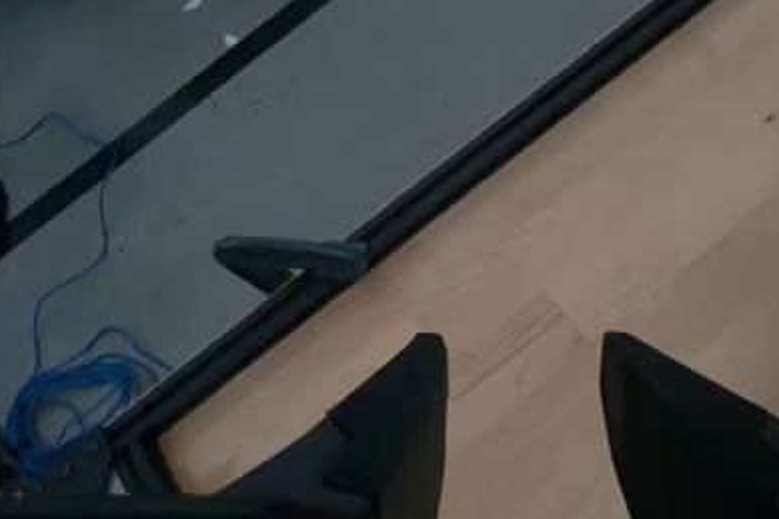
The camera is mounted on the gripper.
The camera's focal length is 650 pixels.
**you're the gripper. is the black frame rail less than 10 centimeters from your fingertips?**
nope

